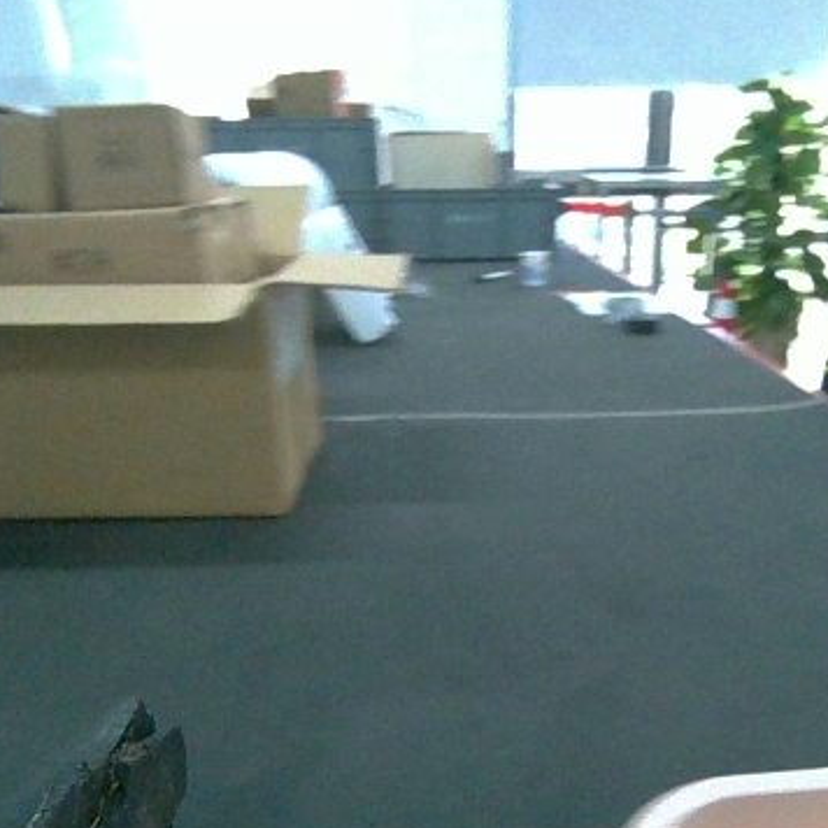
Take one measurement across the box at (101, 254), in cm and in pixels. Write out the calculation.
Real span ~ 6.6 cm
Edge pixels: (99, 213), (103, 283)
Apparent span = sqrt((103 - 99)**2 + (283 - 213)**2) = 70 px
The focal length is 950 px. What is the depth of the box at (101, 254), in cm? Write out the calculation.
Distance = focal length * real span / apparent span = 950 * 6.6 / 70 = 89.6 cm
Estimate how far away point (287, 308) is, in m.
1.025
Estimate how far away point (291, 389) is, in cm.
104.5
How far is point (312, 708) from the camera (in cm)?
68.5
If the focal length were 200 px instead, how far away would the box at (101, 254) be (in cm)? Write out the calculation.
Distance = focal length * real span / apparent span = 200 * 6.6 / 70 = 18.9 cm
